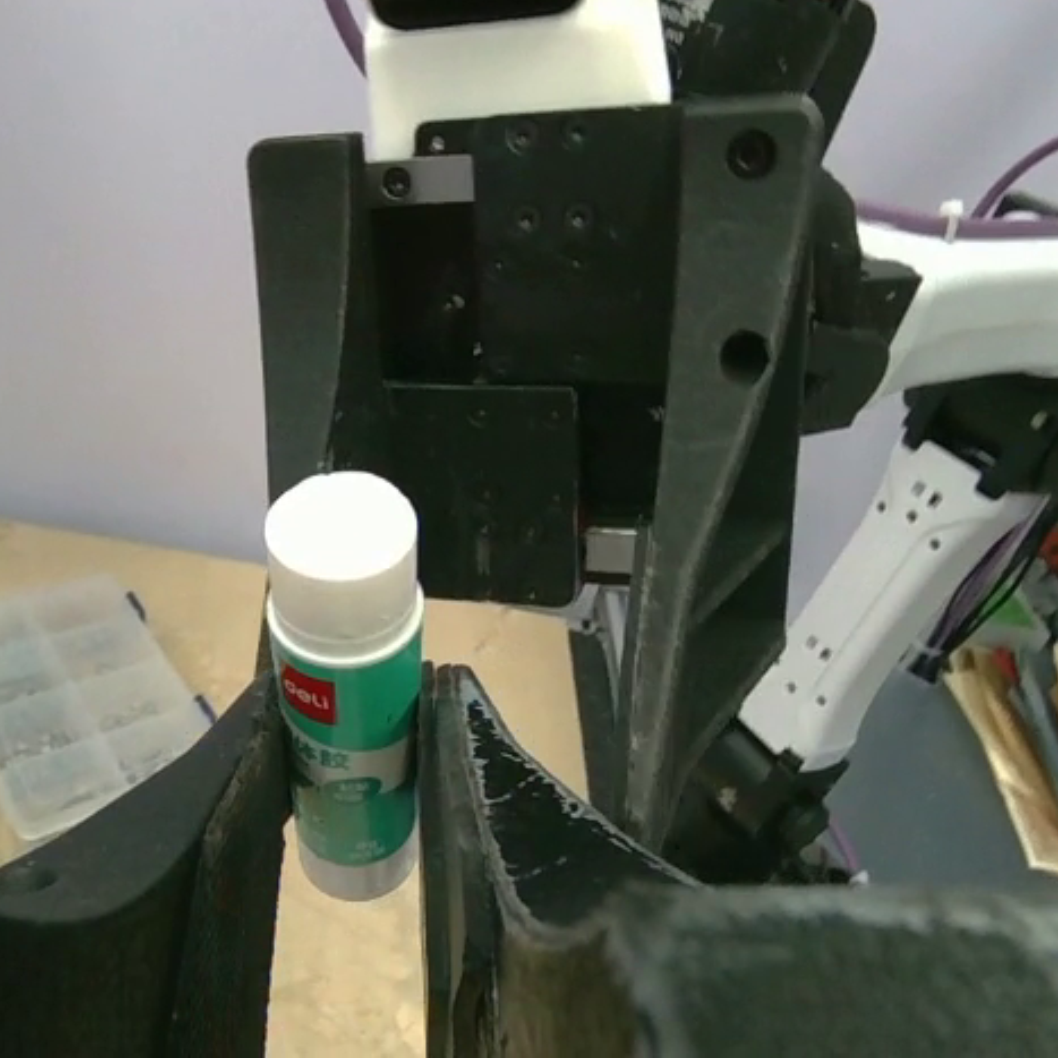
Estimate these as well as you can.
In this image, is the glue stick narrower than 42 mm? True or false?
True.
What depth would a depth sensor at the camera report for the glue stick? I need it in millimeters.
Approx. 108 mm.
